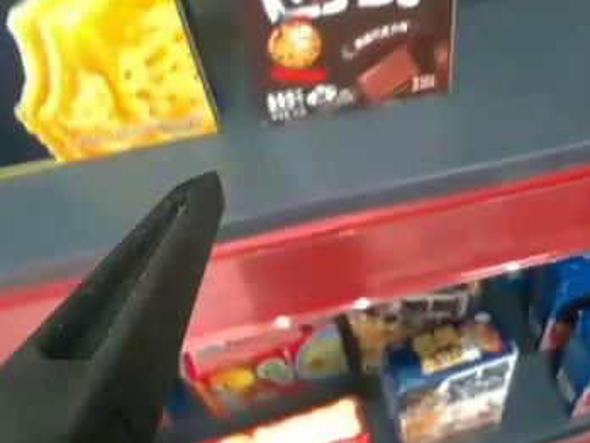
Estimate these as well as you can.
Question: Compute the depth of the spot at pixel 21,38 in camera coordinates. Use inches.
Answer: 8.6

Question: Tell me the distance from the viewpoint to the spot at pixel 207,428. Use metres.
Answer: 0.610

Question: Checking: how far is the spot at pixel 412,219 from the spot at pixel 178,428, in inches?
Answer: 18.8

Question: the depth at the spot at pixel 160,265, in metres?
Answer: 0.100

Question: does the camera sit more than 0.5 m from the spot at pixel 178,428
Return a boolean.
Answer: true

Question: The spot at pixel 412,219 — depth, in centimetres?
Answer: 22.4

